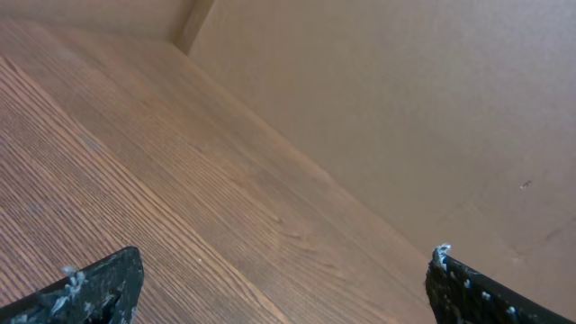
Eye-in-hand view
(1) Which is further off, the spot at (x=98, y=230) or the spot at (x=542, y=124)?
Options: the spot at (x=98, y=230) | the spot at (x=542, y=124)
Solution: the spot at (x=542, y=124)
(2) Which is further off, the spot at (x=364, y=81) or the spot at (x=166, y=95)?
Options: the spot at (x=364, y=81) | the spot at (x=166, y=95)
Solution: the spot at (x=364, y=81)
(3) Based on this photo, what's the distance between the spot at (x=542, y=124) and the spot at (x=190, y=94)?
Options: 625 millimeters | 1041 millimeters | 375 millimeters | 225 millimeters
Solution: 625 millimeters
(4) Find the distance between the spot at (x=553, y=165) and the camera.
Options: 308 millimeters | 504 millimeters
Solution: 504 millimeters
